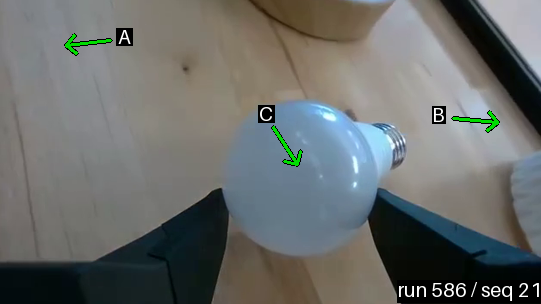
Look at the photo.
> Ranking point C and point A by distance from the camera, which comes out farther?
That's point A.
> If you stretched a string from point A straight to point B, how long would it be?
Just about 32.1 centimetres.
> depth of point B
Roughly 24.4 centimetres from the viewpoint.
